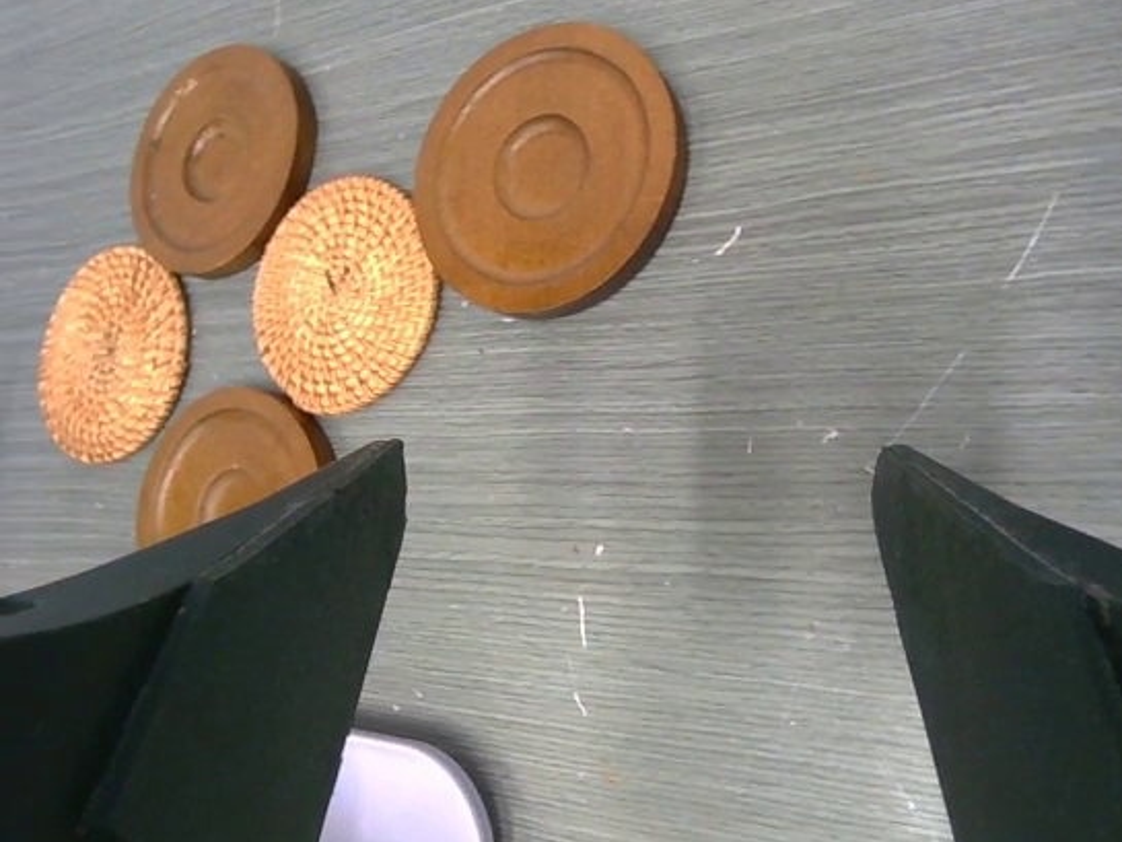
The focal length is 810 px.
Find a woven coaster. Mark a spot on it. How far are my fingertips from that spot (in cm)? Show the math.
Where the fingertips would meet: at (635, 460), depth ≈ 14.9 cm
Woven coaster: at (116, 332), depth ≈ 38.6 cm
Ahead = object depth - fingertip depth = 38.6 - 14.9 = 23.7 cm
Right of the fingertips ≈ -25.4 cm
Down from the fingertips ≈ -3.3 cm
Total distance = √(ahead² + right² + down²) = √(23.7² + (-25.4)² + (-3.3)²) = 34.9 cm
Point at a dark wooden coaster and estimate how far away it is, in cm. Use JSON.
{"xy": [239, 445], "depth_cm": 33.7}
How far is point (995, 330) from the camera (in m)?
0.233
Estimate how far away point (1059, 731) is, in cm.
8.1
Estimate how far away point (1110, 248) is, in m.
0.223
